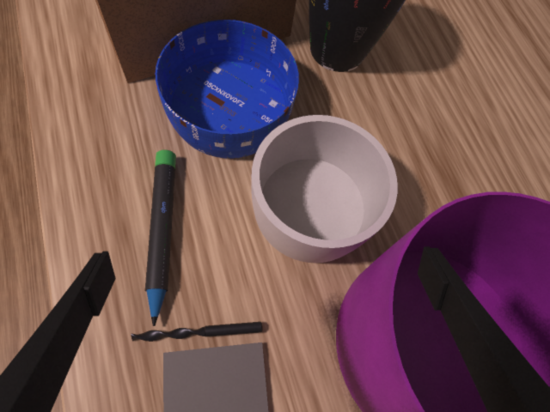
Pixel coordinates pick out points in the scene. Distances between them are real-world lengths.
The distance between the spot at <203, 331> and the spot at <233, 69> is 0.212 meters.
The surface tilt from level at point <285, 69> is 86°.
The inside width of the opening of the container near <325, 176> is 0.084 meters.
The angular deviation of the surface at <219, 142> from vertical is 2°.
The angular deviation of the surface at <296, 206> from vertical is 90°.
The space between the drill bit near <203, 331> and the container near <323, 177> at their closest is 0.048 meters.
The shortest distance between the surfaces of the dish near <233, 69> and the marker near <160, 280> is 0.013 meters.
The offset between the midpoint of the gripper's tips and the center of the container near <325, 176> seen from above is 0.092 meters.
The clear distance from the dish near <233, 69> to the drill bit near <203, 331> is 0.120 meters.
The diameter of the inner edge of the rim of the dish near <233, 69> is 0.100 meters.
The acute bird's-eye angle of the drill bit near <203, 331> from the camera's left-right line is 5°.
